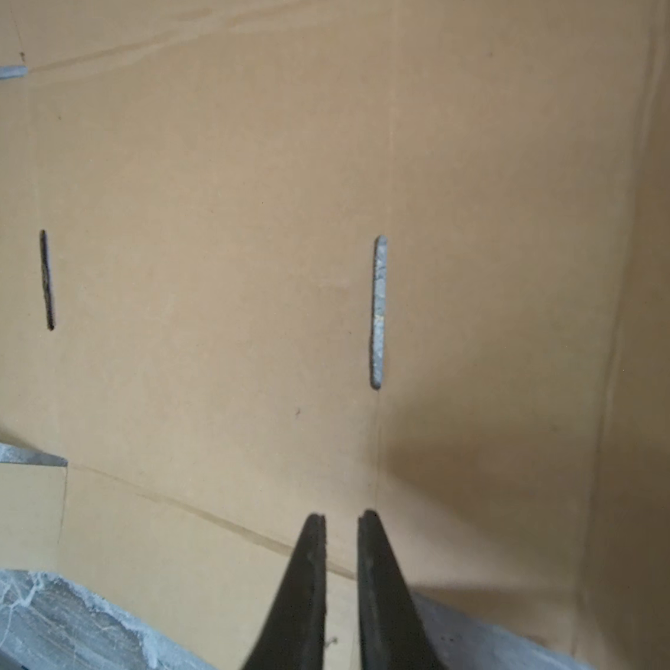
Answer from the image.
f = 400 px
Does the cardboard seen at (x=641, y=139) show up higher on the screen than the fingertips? yes
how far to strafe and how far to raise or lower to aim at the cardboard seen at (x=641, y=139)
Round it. right: 2 inches, up: 3 inches
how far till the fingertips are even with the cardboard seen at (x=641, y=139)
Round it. 1 inch
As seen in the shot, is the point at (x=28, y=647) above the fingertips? no
